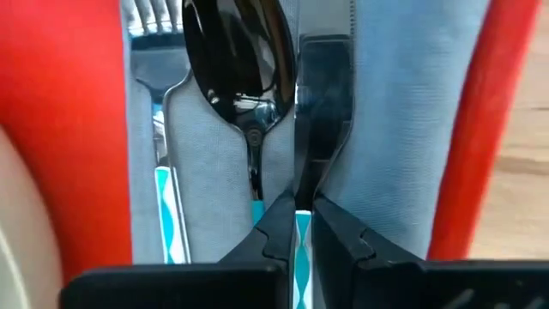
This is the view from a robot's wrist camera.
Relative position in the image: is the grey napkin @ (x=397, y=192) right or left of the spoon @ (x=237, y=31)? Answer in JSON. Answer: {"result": "right"}
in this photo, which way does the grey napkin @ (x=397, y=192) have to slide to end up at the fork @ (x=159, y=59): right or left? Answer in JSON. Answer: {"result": "left"}
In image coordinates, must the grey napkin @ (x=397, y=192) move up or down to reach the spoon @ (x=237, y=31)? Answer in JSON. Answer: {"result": "up"}
